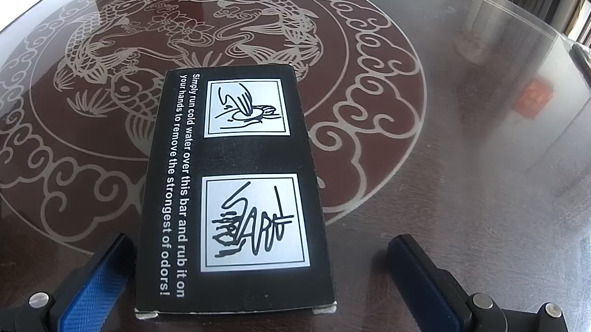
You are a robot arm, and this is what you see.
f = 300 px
What does the black box measure across? Reply in plain English. Answer: From the image, the width of the black box is estimated at 5.2 cm.
How much distance separates the camera from the black box? Reply in plain English. Answer: From where the picture was taken, the black box is about 8.7 cm away.
